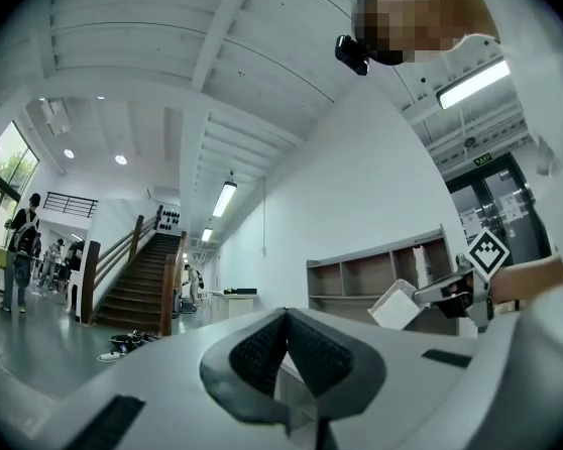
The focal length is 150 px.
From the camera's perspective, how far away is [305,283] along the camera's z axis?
1.311m

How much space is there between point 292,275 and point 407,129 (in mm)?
1542

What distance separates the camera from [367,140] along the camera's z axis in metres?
0.976

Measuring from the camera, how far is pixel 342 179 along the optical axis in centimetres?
114.8

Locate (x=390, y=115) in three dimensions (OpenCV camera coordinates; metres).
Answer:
(0.776, -0.799, 0.818)

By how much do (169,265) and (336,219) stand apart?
256.7 centimetres

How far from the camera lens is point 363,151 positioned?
100.0cm

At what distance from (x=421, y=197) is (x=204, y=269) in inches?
239.99

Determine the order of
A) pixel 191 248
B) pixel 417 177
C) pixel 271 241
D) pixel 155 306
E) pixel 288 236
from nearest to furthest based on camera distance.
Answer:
pixel 417 177 → pixel 288 236 → pixel 271 241 → pixel 155 306 → pixel 191 248

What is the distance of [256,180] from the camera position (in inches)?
103.79

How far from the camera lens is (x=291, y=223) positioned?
5.459 feet

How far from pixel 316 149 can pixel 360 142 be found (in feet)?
1.779

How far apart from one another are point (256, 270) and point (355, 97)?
245.6 centimetres

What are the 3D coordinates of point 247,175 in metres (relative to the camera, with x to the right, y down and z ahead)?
(-0.576, -0.854, 2.512)

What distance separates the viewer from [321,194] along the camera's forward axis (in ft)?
4.356

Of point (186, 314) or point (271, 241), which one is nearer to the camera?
point (271, 241)

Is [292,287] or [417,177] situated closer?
[417,177]

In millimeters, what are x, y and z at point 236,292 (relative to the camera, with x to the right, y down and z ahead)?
(-548, 811, 1715)

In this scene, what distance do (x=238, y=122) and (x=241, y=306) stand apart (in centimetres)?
220.3

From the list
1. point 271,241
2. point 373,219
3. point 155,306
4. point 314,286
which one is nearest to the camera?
point 373,219

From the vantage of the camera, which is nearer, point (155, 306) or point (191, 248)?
point (155, 306)

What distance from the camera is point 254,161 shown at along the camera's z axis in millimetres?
2254

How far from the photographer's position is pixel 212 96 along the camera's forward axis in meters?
1.164
